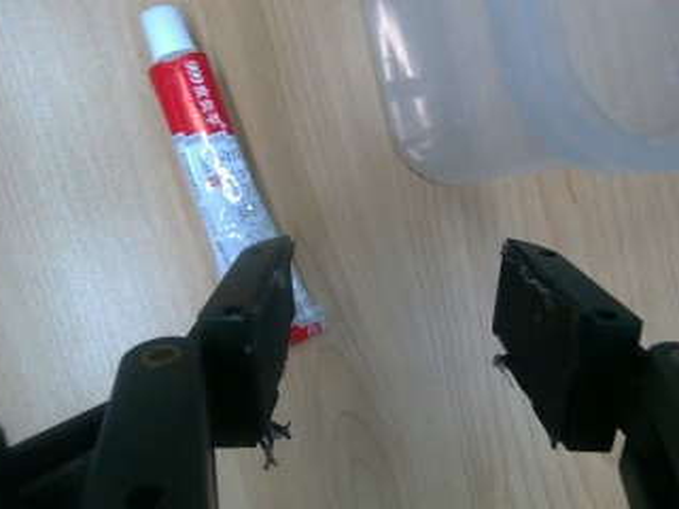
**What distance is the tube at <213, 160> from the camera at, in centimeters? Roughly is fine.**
16 centimeters

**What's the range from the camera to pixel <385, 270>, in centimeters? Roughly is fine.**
19 centimeters

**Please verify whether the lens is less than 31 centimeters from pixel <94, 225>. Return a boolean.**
true

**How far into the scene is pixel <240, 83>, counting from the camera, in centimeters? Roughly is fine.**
18 centimeters

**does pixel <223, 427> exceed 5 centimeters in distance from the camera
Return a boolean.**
true

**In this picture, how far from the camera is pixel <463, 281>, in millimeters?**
201 millimeters

